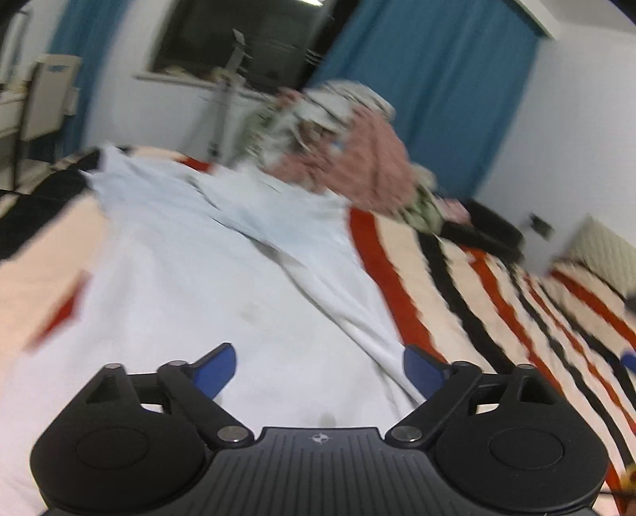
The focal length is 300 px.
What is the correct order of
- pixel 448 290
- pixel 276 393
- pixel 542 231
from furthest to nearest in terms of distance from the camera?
pixel 542 231, pixel 448 290, pixel 276 393

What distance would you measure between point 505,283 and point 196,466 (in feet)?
3.074

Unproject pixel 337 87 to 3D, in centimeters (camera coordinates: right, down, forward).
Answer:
(8.0, -94.6, 127.7)

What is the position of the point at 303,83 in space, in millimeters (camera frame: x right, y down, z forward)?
(-112, -1174, 1540)

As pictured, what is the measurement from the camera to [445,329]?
480 millimetres

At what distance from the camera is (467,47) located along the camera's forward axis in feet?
4.428

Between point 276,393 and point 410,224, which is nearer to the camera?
point 276,393

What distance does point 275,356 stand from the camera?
27.3 centimetres

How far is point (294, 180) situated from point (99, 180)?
3.009 feet

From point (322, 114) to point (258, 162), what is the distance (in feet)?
1.170

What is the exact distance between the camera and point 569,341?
658 millimetres

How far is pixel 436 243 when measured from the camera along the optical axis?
0.783 metres

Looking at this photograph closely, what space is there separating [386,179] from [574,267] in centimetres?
99.5

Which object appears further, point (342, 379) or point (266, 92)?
point (266, 92)

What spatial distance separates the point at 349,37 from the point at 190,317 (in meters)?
1.720

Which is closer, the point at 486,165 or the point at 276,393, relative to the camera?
the point at 276,393

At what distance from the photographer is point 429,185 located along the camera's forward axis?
1639mm

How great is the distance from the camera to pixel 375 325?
366 mm

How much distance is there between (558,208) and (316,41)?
1.761 m

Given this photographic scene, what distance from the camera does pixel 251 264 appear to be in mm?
388

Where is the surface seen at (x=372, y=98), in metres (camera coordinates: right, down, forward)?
(0.248, -0.864, 1.247)

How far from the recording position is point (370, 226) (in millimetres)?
704

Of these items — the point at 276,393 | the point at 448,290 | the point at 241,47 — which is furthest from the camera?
the point at 241,47
